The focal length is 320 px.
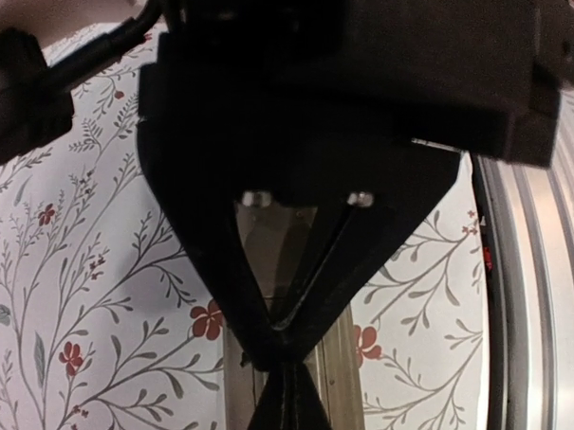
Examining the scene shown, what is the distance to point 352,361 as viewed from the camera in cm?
10.1

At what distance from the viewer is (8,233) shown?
0.501 ft

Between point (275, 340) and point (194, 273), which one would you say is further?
point (194, 273)

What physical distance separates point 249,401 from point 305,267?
2.12 inches

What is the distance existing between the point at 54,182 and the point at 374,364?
20.6cm

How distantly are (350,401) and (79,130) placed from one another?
8.96 inches

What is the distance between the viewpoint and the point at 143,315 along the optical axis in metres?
0.130

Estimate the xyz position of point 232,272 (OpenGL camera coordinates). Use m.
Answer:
(-0.012, -0.012, -0.068)

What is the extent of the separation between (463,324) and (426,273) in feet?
0.096

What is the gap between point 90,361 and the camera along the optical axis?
0.391ft

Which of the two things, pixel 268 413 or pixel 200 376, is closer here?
pixel 268 413

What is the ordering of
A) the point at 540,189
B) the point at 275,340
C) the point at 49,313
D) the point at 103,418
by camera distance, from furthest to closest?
1. the point at 540,189
2. the point at 49,313
3. the point at 103,418
4. the point at 275,340

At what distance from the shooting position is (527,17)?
2.6 cm

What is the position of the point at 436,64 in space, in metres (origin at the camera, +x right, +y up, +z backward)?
(0.014, 0.014, -0.026)

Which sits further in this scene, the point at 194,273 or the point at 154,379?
the point at 194,273

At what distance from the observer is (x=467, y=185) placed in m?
0.157

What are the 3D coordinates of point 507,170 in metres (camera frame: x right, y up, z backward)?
(0.130, 0.026, -0.160)

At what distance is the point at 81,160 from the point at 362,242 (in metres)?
0.185

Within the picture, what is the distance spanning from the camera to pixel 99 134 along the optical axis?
186mm

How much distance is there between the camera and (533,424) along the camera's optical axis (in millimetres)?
95

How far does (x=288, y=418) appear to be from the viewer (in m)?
0.070

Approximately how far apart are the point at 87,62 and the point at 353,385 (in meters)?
0.117

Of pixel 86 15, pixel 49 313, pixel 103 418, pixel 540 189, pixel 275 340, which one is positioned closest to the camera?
pixel 86 15
